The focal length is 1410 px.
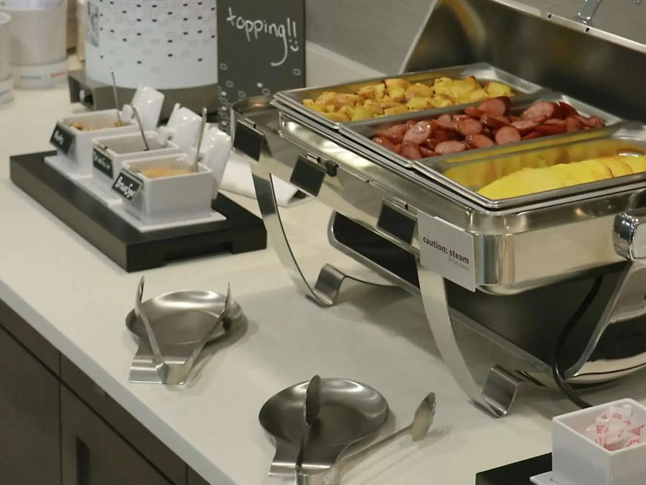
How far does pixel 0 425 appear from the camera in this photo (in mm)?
1920

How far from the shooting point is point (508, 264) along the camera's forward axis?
128 cm

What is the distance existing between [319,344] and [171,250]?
0.30 m

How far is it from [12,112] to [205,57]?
1.17 ft

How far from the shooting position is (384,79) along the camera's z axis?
1.71 metres

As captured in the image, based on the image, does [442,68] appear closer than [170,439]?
No

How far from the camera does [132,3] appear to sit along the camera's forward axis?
2.26 metres

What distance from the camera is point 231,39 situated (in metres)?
2.26

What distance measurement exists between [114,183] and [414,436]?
0.71 metres

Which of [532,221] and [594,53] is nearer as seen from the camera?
[532,221]

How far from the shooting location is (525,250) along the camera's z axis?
1283 mm

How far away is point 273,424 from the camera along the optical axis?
137cm

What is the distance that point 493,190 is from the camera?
1.38 metres

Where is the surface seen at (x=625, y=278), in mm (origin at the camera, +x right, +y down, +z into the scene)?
(288, 35, 1328)

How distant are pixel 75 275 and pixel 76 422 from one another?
0.20 meters

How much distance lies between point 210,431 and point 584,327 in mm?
387

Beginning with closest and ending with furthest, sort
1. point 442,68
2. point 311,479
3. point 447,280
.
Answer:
point 311,479 → point 447,280 → point 442,68

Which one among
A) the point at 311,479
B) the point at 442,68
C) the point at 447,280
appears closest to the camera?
the point at 311,479

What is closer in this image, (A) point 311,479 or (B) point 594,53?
(A) point 311,479

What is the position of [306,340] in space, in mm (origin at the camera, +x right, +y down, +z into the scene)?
(-19, 111, 1608)

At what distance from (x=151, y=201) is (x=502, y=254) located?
0.68 meters

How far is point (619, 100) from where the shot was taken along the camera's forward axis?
1591 mm

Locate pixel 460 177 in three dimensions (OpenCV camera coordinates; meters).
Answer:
(0.14, -0.07, 1.43)
